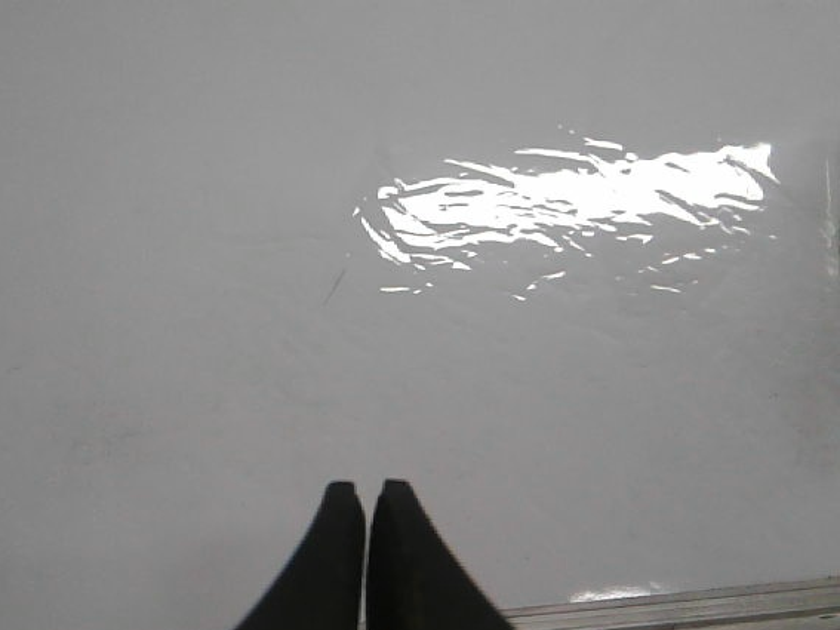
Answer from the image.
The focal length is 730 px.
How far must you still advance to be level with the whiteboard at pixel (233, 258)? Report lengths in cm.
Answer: 19.6
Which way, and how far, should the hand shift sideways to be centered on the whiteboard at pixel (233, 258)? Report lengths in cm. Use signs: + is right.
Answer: -5.2
